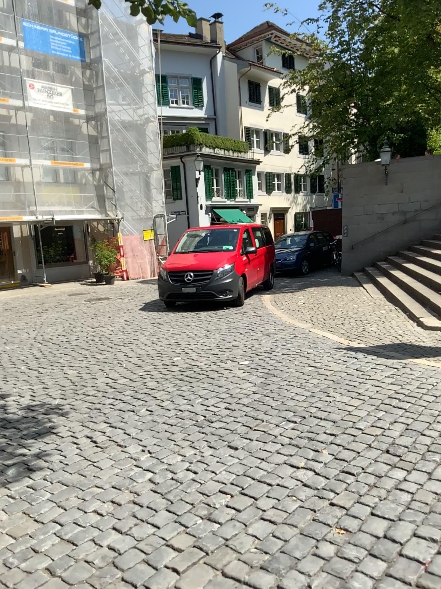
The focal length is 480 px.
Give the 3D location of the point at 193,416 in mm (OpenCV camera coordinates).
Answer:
(-241, 1046, 4094)

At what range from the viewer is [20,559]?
2.36 metres

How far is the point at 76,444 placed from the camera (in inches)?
145

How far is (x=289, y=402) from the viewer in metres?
4.26

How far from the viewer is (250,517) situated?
260 cm

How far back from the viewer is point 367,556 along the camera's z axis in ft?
7.29

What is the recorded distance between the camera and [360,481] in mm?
2955

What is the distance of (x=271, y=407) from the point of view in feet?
13.8

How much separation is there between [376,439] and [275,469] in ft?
2.84

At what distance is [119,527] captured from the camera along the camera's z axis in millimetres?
2588

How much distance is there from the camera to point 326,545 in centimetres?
233

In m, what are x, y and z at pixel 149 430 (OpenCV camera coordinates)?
(-0.58, 1.10, 3.87)

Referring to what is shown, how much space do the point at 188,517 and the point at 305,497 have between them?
2.25 ft

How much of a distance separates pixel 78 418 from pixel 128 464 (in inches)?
39.2

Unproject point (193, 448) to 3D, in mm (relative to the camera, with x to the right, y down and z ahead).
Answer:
(-206, 1127, 3502)
